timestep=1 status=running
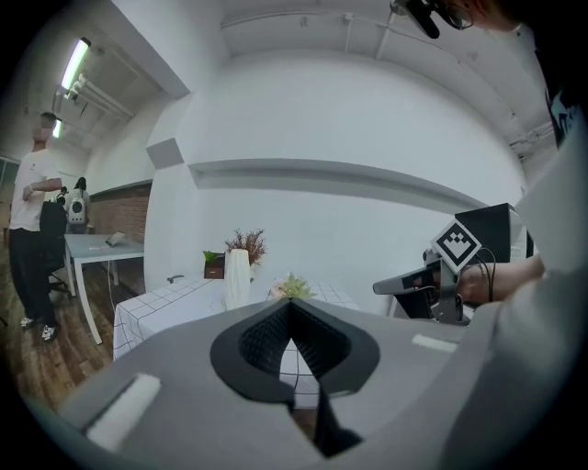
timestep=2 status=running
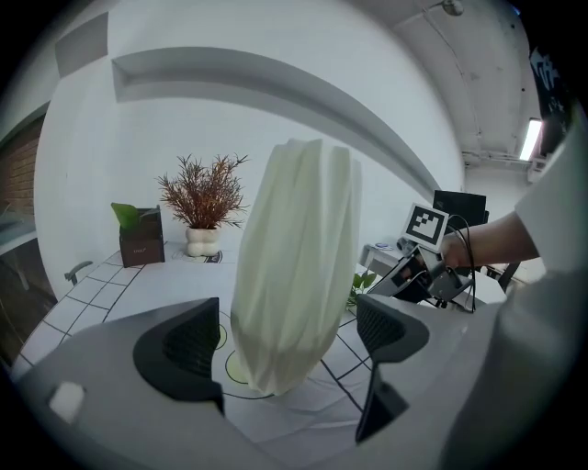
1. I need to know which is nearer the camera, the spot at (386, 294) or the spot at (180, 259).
From the camera's viewpoint, the closer of the spot at (386, 294) and the spot at (180, 259) is the spot at (386, 294).
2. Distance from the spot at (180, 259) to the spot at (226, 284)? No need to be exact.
The spot at (180, 259) lies at a distance from the spot at (226, 284) of about 16 cm.
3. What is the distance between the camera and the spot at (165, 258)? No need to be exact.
In this image, the depth of the spot at (165, 258) is roughly 28 cm.
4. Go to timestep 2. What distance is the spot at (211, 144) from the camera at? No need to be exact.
The distance between the lens and the spot at (211, 144) is 44 cm.
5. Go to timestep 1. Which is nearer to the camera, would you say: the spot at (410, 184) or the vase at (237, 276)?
Weighing the spot at (410, 184) against the vase at (237, 276) for camera distance, the nearer is the vase at (237, 276).
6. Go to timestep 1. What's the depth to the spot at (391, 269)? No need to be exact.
The camera's distance to the spot at (391, 269) comes out to 83 cm.
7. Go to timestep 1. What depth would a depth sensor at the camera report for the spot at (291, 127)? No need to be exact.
The range from the camera to the spot at (291, 127) is 76 cm.
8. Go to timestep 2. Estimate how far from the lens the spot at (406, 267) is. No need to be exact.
The distance between the lens and the spot at (406, 267) is 18 cm.
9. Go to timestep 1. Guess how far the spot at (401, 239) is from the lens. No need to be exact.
The spot at (401, 239) appears at a camera distance of 83 cm.
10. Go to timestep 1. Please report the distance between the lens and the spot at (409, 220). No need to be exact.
The distance between the lens and the spot at (409, 220) is 83 cm.
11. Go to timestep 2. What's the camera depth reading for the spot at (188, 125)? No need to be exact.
The camera sees the spot at (188, 125) at a depth of 38 cm.
